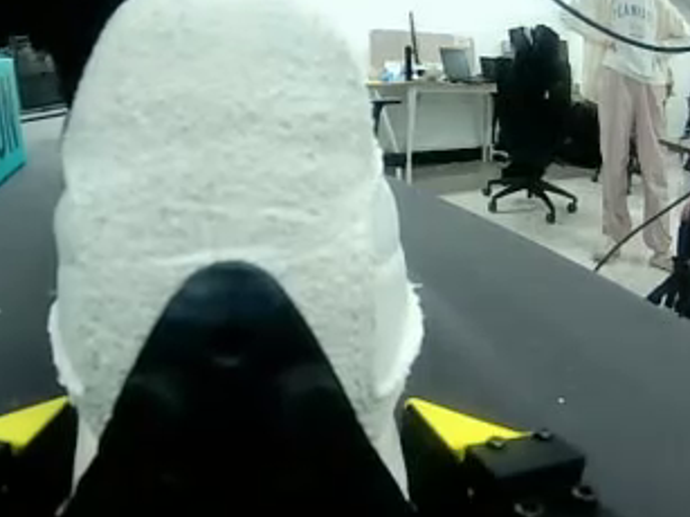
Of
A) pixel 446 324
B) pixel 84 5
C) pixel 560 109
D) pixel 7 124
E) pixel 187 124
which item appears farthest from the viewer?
pixel 560 109

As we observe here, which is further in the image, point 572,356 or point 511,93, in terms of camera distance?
point 511,93

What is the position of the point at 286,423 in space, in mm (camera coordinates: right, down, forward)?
(-8, 24, 65)

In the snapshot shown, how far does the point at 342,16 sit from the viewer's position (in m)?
3.07

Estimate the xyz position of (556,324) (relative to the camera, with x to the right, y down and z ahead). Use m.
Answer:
(0.099, 0.030, 0.203)

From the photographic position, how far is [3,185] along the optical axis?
43.6 cm

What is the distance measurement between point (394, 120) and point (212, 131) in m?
3.37

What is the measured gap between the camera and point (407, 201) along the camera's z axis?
378 millimetres

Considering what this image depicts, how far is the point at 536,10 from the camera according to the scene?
371.8 cm

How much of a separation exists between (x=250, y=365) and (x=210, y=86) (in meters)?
0.04

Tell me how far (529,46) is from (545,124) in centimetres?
44.5

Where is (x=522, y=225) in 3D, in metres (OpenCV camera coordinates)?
(1.031, -0.175, 2.593)

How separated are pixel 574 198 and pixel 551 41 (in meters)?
1.05

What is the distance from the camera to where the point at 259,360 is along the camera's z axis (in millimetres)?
64

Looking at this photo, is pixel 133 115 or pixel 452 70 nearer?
pixel 133 115

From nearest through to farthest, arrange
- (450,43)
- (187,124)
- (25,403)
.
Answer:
(187,124) → (25,403) → (450,43)

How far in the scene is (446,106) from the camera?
3.61m

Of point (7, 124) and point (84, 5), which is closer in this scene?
point (84, 5)

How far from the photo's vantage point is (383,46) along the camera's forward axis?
3.25 meters

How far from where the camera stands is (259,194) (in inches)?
2.67

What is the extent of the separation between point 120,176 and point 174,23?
0.084ft

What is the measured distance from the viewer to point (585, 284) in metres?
0.24

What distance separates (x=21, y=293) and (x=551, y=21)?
4.80 meters
